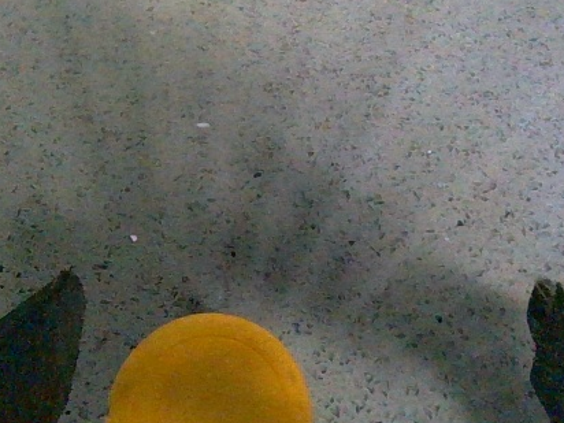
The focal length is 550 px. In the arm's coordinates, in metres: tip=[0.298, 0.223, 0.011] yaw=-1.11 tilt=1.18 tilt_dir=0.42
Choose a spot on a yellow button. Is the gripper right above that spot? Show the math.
Yellow button: at (208, 405)
Spot straight below the gripper: (249, 404)
Offset right in the picture ≈ -0.015 m
Offset up in the picture ≈ -0.019 m
Picture right, in the arm's axes = (cos(yaw), sin(yaw)) = (cos(-1.11), sin(-1.11)) = (0.445, -0.896)
Picture up, in the arm's axes = (-sin(yaw), cos(yaw)) = (0.896, 0.445)
Move = offset right × picture right + offset up × picture up = -0.015 × (0.445, -0.896) + (-0.019) × (0.896, 0.445) = (-0.024, 0.005) m
New position = tip + move = (0.298, 0.223) + (-0.024, 0.005) = (0.274, 0.228) m
Length of the move = √((-0.024)² + 0.005²) = 0.025 m
Lined up (within 0.02 m)? 0.025 ≥ 0.02, so no
